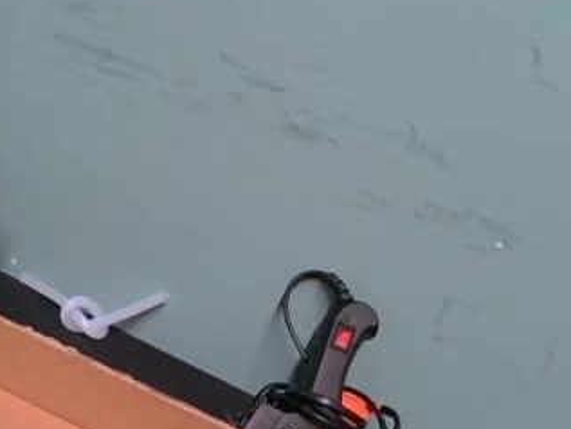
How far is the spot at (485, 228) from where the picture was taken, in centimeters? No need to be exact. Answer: About 38 centimeters from the camera.
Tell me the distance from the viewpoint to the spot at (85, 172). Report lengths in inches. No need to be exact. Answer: Looks like 17 inches.
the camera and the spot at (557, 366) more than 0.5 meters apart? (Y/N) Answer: N.
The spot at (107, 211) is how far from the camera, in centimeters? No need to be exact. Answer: Estimated at 43 centimeters.
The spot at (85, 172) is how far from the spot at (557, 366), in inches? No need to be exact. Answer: About 11 inches.
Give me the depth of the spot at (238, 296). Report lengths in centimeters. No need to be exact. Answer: The camera is 42 centimeters from the spot at (238, 296).
